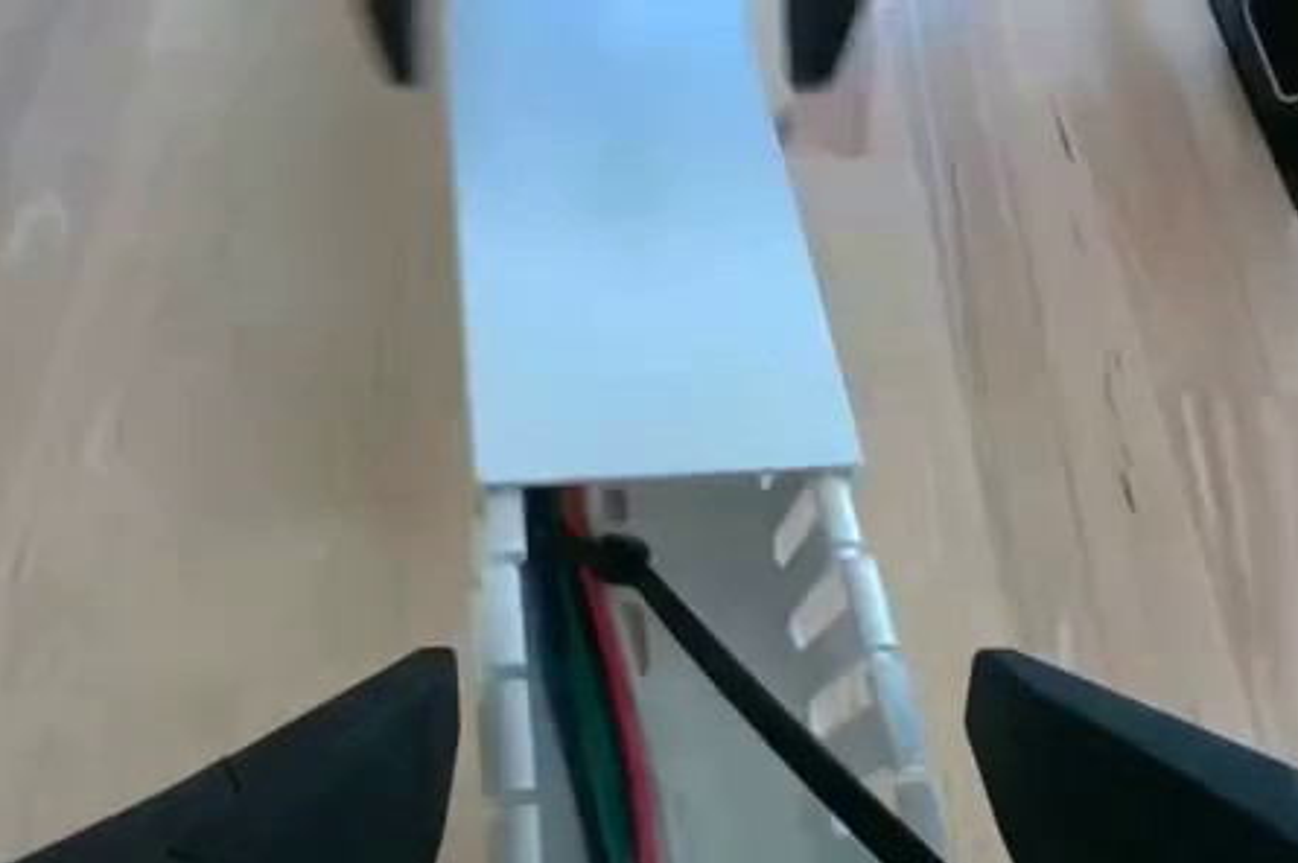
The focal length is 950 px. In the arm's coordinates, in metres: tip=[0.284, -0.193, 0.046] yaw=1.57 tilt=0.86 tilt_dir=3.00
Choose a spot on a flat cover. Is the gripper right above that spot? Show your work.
Flat cover: pixel (628, 237)
Going straight down, the gripper lands at: (632, 786)
Gap right in the image ≈ -0.008 m
Gap up in the image ≈ 0.065 m
Image right, in the arm's axes = (cos(yaw), sin(yaw)) = (cos(1.57), sin(1.57)) = (0.001, 1.000)
Image up, in the arm's axes = (-sin(yaw), cos(yaw)) = (-1.000, 0.001)
Move = gap right × image right + gap up × image up = -0.008 × (0.001, 1.000) + 0.065 × (-1.000, 0.001) = (-0.065, -0.008) m
Goal = tip + move = (0.284, -0.193) + (-0.065, -0.008) = (0.219, -0.201) m
Distance to move = √((-0.065)² + (-0.008)²) = 0.065 m
Lined up (within 0.02 m)? 0.065 ≥ 0.02, so no
